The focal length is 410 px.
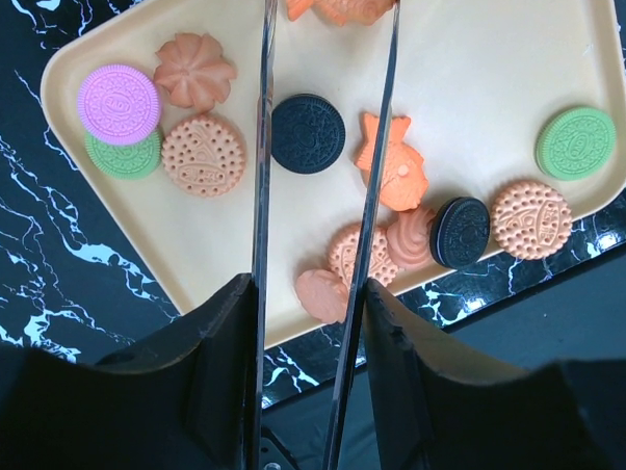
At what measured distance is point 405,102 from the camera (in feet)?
0.785

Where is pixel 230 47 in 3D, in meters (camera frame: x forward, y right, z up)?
(0.226, -0.046, 0.105)

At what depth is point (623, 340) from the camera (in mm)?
308

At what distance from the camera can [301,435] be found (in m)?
0.339

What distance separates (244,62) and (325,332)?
0.192m

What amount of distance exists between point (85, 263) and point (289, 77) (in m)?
0.186

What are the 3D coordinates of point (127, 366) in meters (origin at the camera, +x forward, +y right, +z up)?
(0.064, -0.029, -0.021)

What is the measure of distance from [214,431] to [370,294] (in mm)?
61

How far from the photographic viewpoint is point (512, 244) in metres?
0.252

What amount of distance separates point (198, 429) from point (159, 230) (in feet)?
0.692

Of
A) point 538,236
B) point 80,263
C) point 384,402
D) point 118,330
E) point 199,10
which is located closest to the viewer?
point 384,402

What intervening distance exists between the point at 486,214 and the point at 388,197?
65 millimetres

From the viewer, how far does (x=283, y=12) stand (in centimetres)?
22.0

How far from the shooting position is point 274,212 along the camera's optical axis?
26.4 cm

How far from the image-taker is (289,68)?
0.231 metres

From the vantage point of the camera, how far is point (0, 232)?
267mm

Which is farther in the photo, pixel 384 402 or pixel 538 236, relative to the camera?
pixel 538 236

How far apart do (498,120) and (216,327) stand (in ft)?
0.730

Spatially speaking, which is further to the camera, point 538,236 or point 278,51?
point 538,236

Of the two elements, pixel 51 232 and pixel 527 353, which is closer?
pixel 51 232

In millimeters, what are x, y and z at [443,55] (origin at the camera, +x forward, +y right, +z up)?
(230, 75, 103)

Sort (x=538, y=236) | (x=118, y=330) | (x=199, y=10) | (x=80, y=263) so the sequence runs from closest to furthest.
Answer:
(x=199, y=10) < (x=538, y=236) < (x=80, y=263) < (x=118, y=330)

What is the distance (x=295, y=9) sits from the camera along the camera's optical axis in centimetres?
20.9
